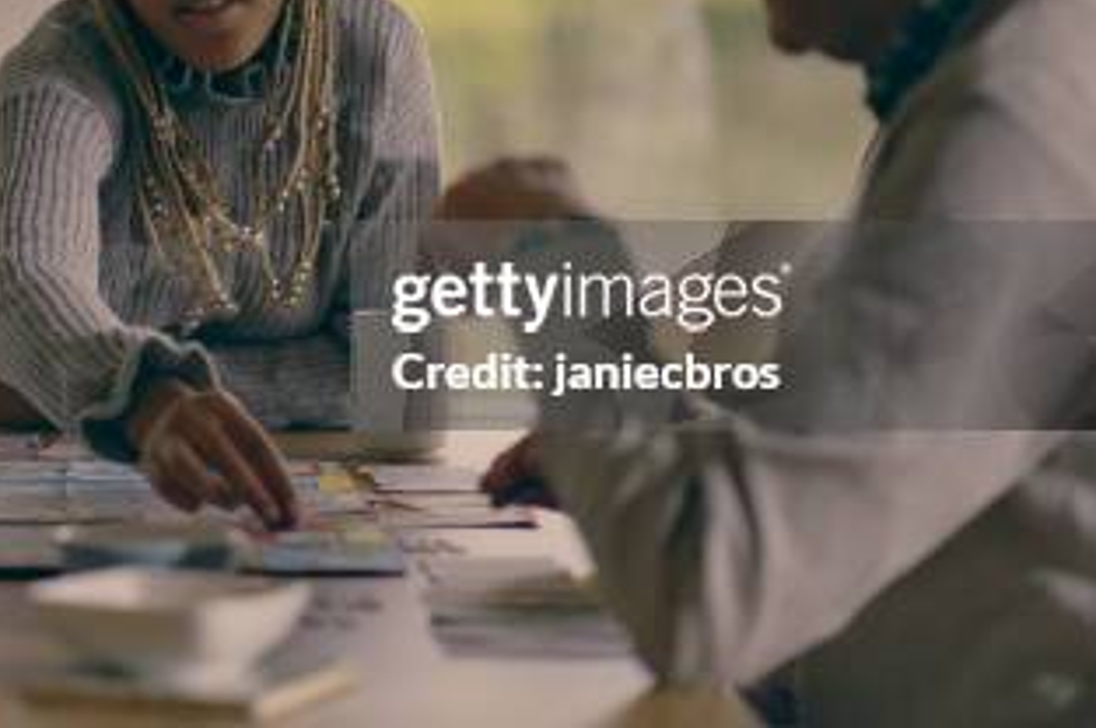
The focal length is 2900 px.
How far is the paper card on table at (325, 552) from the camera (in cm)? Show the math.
Edges: (246, 555), (406, 554)
Actual size ≈ 10.6 cm
Apparent size = √((406 − 246)² + (555 − 554)²) = 160 px
Distance from the camera = focal length × actual size / apparent size = 2900 × 10.6 / 160 = 192.1 cm
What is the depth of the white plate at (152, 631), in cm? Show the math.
Edges: (27, 599), (302, 619)
Actual size ≈ 14.5 cm
Apparent size = √((302 − 27)² + (619 − 599)²) = 276 px
Distance from the camera = focal length × actual size / apparent size = 2900 × 14.5 / 276 = 152.4 cm
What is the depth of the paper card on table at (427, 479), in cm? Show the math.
Edges: (366, 477), (479, 477)
Actual size ≈ 9.0 cm
Apparent size = 479 − 366 = 113 px
Distance from the camera = focal length × actual size / apparent size = 2900 × 9.0 / 113 = 231.0 cm
